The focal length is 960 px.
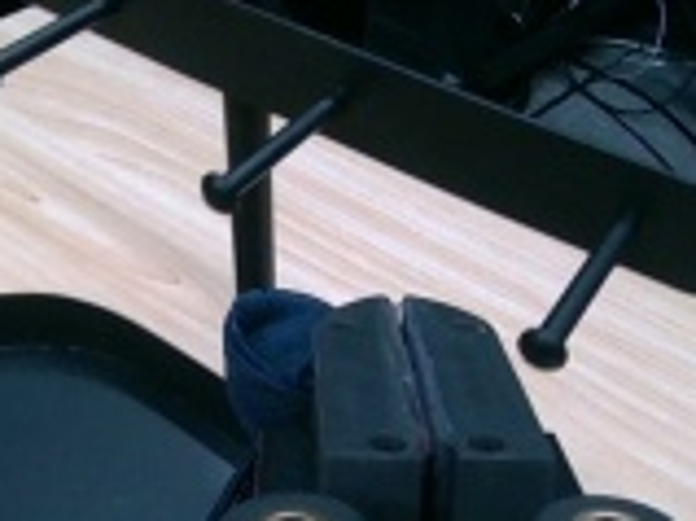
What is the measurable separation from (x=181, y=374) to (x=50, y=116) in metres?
0.242

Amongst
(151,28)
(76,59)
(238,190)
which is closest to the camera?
(238,190)

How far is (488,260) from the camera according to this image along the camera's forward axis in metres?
0.452

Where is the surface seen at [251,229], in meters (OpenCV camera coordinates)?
(-0.026, -0.008, 0.260)

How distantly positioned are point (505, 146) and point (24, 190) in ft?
1.167

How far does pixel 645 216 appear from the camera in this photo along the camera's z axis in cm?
18.1

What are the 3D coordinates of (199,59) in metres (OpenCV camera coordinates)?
(-0.035, -0.047, 0.227)

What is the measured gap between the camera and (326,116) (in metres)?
0.201

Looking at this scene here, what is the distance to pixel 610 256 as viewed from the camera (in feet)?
0.564

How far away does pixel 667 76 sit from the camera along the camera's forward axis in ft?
6.156

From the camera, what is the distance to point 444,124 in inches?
7.69

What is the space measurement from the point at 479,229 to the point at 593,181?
0.941 feet

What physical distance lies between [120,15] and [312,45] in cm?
5.7

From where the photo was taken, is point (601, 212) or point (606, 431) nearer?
point (601, 212)

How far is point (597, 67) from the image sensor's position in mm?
1881

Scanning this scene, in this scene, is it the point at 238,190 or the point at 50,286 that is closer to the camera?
the point at 238,190

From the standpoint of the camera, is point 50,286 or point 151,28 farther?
point 50,286

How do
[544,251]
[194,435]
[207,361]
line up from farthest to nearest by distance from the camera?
[544,251]
[207,361]
[194,435]

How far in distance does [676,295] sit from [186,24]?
0.291m

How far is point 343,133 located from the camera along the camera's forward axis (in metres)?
0.212

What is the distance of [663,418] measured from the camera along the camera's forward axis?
380 mm

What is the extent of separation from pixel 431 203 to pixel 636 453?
17.2 cm

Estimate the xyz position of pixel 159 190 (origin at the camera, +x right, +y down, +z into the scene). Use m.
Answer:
(-0.096, -0.035, 0.489)
